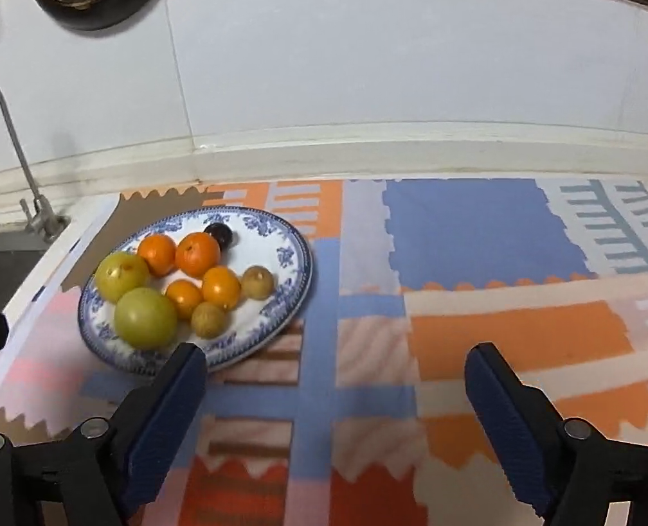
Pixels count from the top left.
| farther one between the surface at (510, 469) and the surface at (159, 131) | the surface at (159, 131) |
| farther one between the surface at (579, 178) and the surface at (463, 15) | the surface at (579, 178) |
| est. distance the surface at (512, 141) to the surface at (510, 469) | 449 mm |
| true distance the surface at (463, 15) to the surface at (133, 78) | 402 mm |
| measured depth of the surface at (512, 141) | 433 mm |
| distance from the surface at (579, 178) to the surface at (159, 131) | 557 mm |
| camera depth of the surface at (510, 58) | 379 mm |
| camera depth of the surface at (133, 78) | 417 mm |
